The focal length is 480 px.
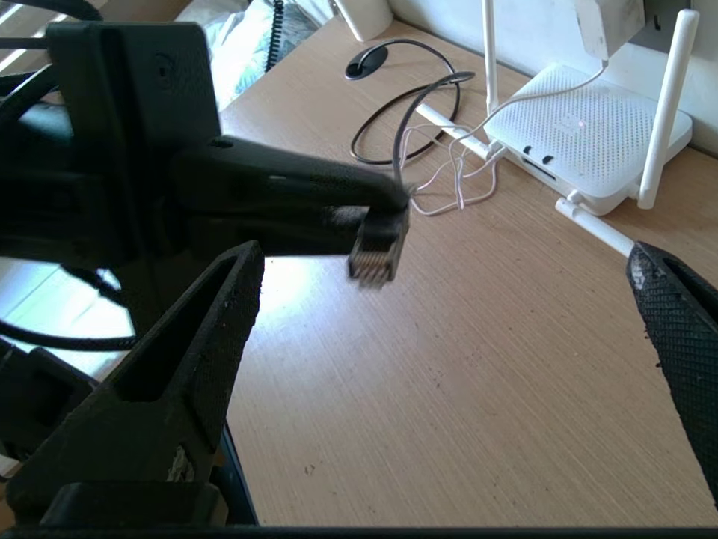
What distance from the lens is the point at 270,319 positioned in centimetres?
59.2

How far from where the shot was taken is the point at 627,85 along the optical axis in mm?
448

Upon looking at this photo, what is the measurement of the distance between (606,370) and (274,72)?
824mm

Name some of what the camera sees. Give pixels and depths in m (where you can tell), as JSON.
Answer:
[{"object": "wall socket", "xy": [664, 22]}, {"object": "router", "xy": [590, 139], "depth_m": 0.439}, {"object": "adapter", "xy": [611, 22]}]

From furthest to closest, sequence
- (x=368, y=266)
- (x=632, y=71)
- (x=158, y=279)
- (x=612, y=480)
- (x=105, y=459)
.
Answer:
(x=632, y=71) > (x=612, y=480) > (x=158, y=279) > (x=368, y=266) > (x=105, y=459)

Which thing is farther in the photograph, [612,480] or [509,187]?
[509,187]

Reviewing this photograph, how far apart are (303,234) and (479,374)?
300 millimetres

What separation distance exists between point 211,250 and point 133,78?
5.9 cm

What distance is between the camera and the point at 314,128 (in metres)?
0.768

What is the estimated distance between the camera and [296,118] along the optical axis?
81.5 centimetres

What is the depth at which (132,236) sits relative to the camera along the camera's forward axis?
0.169 m

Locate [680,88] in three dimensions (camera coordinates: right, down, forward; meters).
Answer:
(0.249, -0.141, 0.352)

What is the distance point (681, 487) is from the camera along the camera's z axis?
1.010 feet

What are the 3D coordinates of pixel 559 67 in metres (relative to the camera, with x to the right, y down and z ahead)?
(0.218, -0.219, 0.507)

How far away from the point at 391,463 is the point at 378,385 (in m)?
0.075

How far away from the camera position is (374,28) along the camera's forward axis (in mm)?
821

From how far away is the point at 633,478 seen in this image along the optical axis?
324 millimetres

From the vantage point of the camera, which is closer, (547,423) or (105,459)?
(105,459)
